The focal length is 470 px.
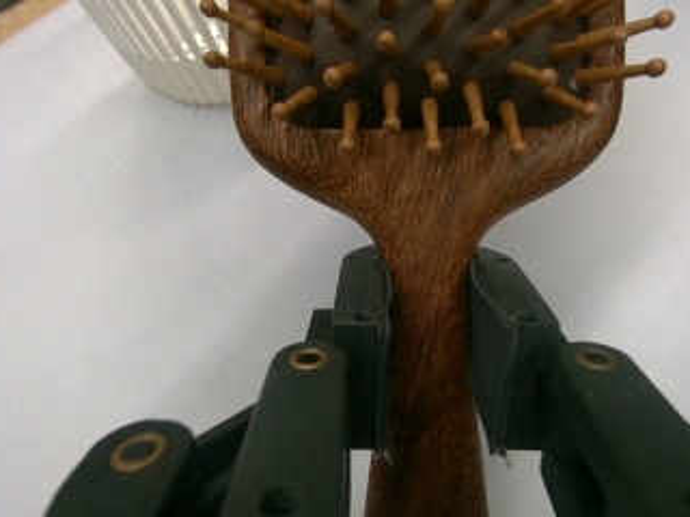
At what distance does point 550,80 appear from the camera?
74 millimetres

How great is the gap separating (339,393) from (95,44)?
323mm

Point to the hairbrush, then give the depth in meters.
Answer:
(428, 119), 0.079 meters

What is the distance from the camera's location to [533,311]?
73 millimetres

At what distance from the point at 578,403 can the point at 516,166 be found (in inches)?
1.69

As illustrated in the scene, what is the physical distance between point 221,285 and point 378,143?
12.1 centimetres

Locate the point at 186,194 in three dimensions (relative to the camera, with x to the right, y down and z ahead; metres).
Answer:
(-0.071, -0.029, 0.217)

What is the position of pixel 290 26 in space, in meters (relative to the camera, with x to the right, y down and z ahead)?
(-0.009, -0.041, 0.083)

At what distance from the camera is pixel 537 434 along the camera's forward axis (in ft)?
0.239

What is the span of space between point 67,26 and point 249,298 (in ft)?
0.857

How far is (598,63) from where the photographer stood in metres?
0.079

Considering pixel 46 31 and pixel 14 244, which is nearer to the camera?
pixel 14 244

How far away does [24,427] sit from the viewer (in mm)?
174

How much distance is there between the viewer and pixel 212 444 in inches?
2.56

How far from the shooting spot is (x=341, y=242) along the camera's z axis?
18.5cm

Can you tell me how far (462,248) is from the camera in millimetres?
85

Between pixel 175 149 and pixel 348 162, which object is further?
pixel 175 149

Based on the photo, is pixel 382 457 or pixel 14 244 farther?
pixel 14 244
